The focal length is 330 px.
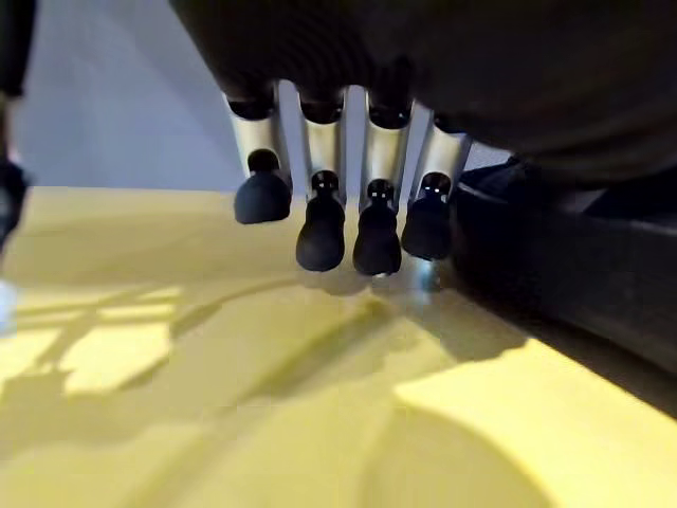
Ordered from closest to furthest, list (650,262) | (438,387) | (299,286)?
(650,262) → (438,387) → (299,286)

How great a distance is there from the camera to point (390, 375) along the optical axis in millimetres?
83

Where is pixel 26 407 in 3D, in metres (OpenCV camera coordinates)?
(-0.061, 0.026, 0.063)

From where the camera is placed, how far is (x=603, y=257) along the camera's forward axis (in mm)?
56

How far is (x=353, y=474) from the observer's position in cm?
5.4

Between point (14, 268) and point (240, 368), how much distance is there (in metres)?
0.089

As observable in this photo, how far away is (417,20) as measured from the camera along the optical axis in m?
0.044

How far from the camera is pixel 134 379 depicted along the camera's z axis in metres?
0.077

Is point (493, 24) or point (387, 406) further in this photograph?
point (387, 406)

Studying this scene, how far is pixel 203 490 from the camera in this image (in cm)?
4.8

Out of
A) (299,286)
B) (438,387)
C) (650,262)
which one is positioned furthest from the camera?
(299,286)

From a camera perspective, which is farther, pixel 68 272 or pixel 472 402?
pixel 68 272

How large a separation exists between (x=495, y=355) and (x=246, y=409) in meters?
0.049

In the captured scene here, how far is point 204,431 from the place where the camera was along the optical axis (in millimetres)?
60

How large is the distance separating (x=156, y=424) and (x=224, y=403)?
1.3 cm

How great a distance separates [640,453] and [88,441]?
0.257ft

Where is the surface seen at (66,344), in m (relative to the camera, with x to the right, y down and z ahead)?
(-0.069, 0.018, 0.082)

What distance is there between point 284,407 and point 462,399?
0.036m

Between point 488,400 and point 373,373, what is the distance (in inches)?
1.08

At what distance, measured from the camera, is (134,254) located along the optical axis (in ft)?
0.402

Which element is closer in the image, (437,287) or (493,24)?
(493,24)

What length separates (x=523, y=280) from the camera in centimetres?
6.6

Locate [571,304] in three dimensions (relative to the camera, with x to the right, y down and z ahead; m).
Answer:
(0.042, 0.006, 0.061)
